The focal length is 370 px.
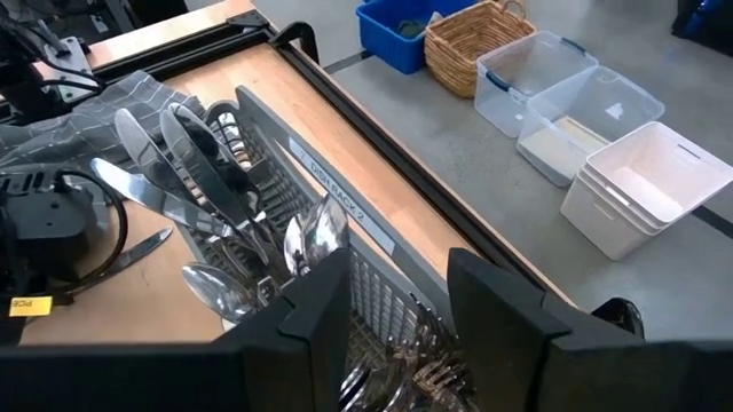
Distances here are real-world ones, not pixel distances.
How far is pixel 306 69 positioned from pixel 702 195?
52.56 inches

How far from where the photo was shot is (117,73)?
617mm

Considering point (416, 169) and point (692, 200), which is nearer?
point (416, 169)

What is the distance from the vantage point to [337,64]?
6.808ft

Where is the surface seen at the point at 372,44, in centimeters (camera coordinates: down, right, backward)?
(-88.1, 4.4, -205.2)

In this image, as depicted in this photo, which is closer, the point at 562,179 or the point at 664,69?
the point at 562,179

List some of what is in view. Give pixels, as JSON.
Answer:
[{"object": "silverware", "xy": [219, 184]}]

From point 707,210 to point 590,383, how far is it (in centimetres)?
194.0

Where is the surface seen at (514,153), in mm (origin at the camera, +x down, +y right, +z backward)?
(-221, 669, -1658)

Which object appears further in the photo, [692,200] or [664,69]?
[664,69]

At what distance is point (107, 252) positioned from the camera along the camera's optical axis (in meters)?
0.426

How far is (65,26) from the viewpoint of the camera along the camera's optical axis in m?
1.731

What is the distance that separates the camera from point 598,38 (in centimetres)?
217.2

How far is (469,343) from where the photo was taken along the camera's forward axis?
0.294 ft

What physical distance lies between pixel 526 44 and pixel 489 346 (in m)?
1.972

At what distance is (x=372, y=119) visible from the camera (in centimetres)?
53.0

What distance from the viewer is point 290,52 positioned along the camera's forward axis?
0.641 meters

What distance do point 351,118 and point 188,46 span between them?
1.153ft
